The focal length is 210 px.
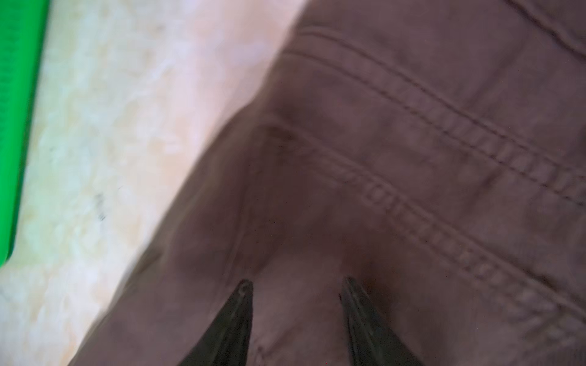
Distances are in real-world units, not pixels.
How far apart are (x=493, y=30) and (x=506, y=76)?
19 millimetres

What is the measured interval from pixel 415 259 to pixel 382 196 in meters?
0.03

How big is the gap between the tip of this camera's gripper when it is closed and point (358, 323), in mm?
30

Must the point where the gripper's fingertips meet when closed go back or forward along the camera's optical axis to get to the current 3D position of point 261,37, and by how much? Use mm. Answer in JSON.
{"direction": "forward", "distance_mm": 35}

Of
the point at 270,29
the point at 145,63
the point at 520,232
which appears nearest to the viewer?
the point at 520,232

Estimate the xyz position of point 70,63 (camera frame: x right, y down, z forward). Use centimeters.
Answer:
(-19.0, -9.3, 17.5)

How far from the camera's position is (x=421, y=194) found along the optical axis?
95 mm

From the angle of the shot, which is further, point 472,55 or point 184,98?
point 184,98

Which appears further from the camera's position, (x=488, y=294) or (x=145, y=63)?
(x=145, y=63)

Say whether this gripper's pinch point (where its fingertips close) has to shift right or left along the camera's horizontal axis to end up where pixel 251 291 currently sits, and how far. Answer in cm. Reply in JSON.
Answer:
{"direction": "left", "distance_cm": 2.1}

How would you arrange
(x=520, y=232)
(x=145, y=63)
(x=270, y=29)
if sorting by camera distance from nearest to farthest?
(x=520, y=232), (x=270, y=29), (x=145, y=63)

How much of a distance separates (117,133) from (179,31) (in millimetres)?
89

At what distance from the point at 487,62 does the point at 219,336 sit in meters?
0.14

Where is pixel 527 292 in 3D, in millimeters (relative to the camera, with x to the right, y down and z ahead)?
(95, 42, 83)

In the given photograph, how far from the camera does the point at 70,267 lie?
0.18 meters

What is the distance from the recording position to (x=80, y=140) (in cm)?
17.4

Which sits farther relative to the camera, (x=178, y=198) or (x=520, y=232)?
(x=178, y=198)

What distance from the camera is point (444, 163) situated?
0.301ft

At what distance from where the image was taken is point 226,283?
4.76 inches

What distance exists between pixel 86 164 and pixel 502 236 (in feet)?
0.91

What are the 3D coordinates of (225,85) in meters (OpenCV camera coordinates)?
(-0.046, -0.060, 0.138)

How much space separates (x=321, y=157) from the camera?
10.7cm

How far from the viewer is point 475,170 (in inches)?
3.47

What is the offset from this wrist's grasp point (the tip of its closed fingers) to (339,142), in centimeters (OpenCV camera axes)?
(2.3, -6.9, 1.0)

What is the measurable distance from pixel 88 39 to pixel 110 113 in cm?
6.2

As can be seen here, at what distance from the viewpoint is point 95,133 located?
0.17 metres

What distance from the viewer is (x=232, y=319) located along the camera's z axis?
7.8 centimetres
